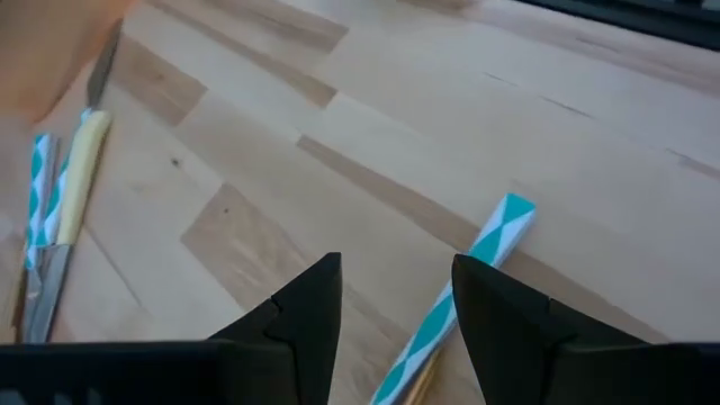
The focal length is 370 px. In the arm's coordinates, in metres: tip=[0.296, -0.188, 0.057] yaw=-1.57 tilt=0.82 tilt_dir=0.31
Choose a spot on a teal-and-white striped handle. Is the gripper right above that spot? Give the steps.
Teal-and-white striped handle: pixel (506, 226)
Spot straight below the gripper: (429, 301)
Error right in the picture ~ 0.036 m
Error up in the picture ~ 0.025 m
Picture right, in the arm's axes = (cos(yaw), sin(yaw)) = (cos(-1.57), sin(-1.57)) = (0.001, -1.000)
Picture up, in the arm's axes = (-sin(yaw), cos(yaw)) = (1.000, 0.001)
Move = error right * picture right + error up * picture up = 0.036 * (0.001, -1.000) + 0.025 * (1.000, 0.001) = (0.025, -0.036) m
Goal = tip + move = (0.296, -0.188) + (0.025, -0.036) = (0.321, -0.224) m
Length of the move = sqrt(0.025**2 + (-0.036)**2) = 0.044 m
Lined up (within 0.02 m)? 0.044 >= 0.02, so no
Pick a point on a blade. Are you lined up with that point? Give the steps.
Blade: pixel (104, 65)
Spot straight below the gripper: (429, 301)
Error right in the picture ~ -0.272 m
Error up in the picture ~ 0.221 m
Picture right, in the arm's axes = (cos(yaw), sin(yaw)) = (cos(-1.57), sin(-1.57)) = (0.001, -1.000)
Picture up, in the arm's axes = (-sin(yaw), cos(yaw)) = (1.000, 0.001)
Move = error right * picture right + error up * picture up = -0.272 * (0.001, -1.000) + 0.221 * (1.000, 0.001) = (0.221, 0.272) m
Goal = tip + move = (0.296, -0.188) + (0.221, 0.272) = (0.517, 0.084) m
Length of the move = sqrt(0.221**2 + 0.272**2) = 0.350 m
Lined up (within 0.02 m)? 0.350 >= 0.02, so no
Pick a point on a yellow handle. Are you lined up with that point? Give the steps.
Yellow handle: pixel (93, 129)
Spot straight below the gripper: (429, 301)
Error right in the picture ~ -0.245 m
Error up in the picture ~ 0.141 m
Picture right, in the arm's axes = (cos(yaw), sin(yaw)) = (cos(-1.57), sin(-1.57)) = (0.001, -1.000)
Picture up, in the arm's axes = (-sin(yaw), cos(yaw)) = (1.000, 0.001)
Move = error right * picture right + error up * picture up = -0.245 * (0.001, -1.000) + 0.141 * (1.000, 0.001) = (0.141, 0.245) m
Goal = tip + move = (0.296, -0.188) + (0.141, 0.245) = (0.437, 0.057) m
Length of the move = sqrt(0.141**2 + 0.245**2) = 0.283 m
Lined up (within 0.02 m)? 0.283 >= 0.02, so no
